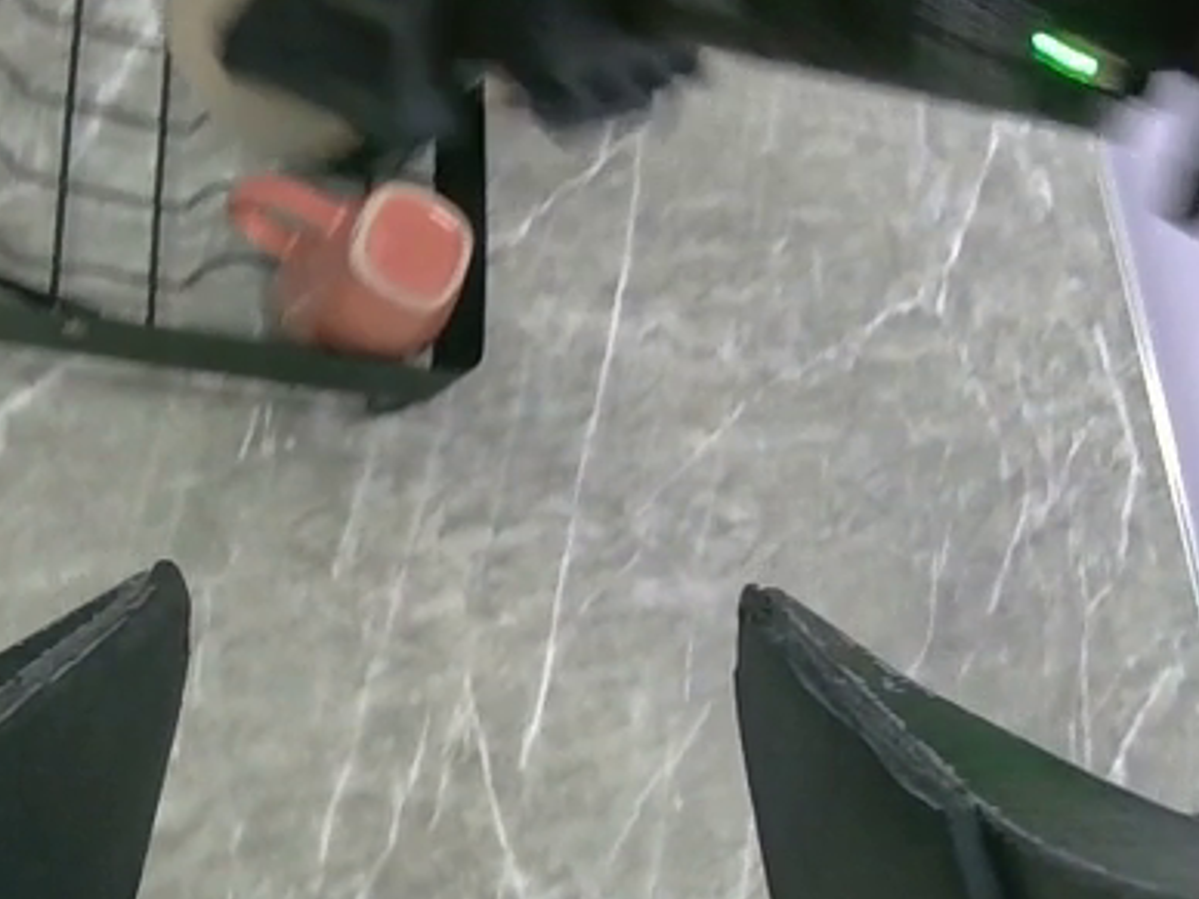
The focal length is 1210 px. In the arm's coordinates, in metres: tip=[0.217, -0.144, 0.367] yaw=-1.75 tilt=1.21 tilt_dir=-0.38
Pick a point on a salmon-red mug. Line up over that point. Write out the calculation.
Salmon-red mug: at (372, 267)
Where the gripper would land: (46, 731)
Error right in the image ≈ 0.076 m
Error up in the image ≈ 0.159 m
Image right, in the arm's axes = (cos(yaw), sin(yaw)) = (cos(-1.75), sin(-1.75)) = (-0.178, -0.984)
Image up, in the arm's axes = (-sin(yaw), cos(yaw)) = (0.984, -0.178)
Move = error right × image right + error up × image up = 0.076 × (-0.178, -0.984) + 0.159 × (0.984, -0.178) = (0.143, -0.103) m
Goal = tip + move = (0.217, -0.144) + (0.143, -0.103) = (0.360, -0.247) m
Length of the move = √(0.143² + (-0.103)²) = 0.176 m
Lined up before the move (within 0.02 m)? 0.176 ≥ 0.02, so no
